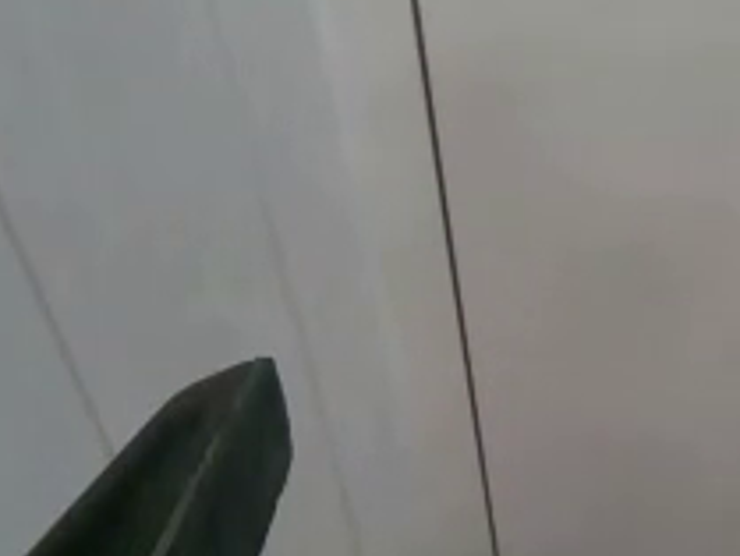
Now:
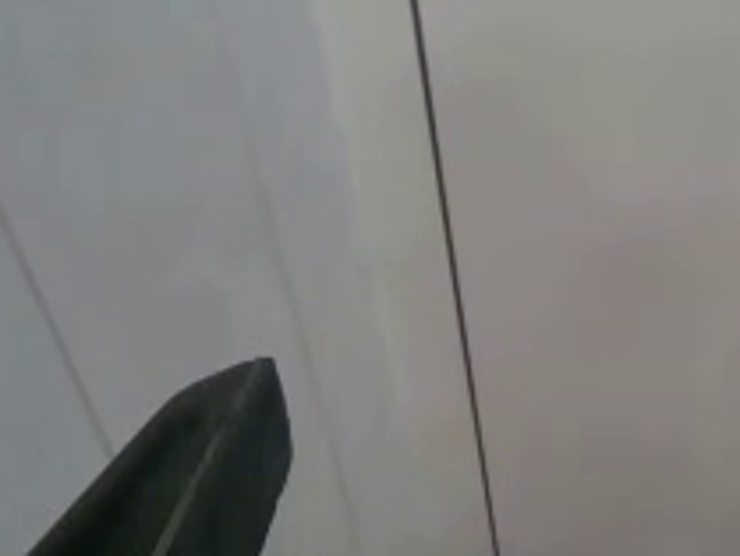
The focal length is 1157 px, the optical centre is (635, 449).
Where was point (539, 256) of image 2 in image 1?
[542, 277]
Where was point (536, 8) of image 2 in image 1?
[540, 37]
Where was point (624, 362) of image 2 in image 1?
[625, 381]
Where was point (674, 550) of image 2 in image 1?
out of view
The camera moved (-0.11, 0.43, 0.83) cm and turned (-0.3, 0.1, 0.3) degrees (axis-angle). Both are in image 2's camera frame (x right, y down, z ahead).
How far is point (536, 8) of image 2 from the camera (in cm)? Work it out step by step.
Same point in image 1: (540, 37)
Lens distortion: small
Without the rotation = (540, 37) rotated by (0.3, -0.1, -0.3) degrees = (536, 31)
Disparity in y = 31 − 8 = 23 px
Pixels from centre = 31 − 449 = -418 px
Depth = (focal length × move down − pixels from centre × move ahead) ÷ disparity = (1157 × 0.43 − (-418) × 0.83) ÷ 23 = (497.51 − (-346.94)) ÷ 23 = 844.45 ÷ 23 = 36.7 cm
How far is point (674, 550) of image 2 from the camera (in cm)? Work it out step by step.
Same point in image 1: out of view, so can't triangulate
Depth ≈ 58.0 cm
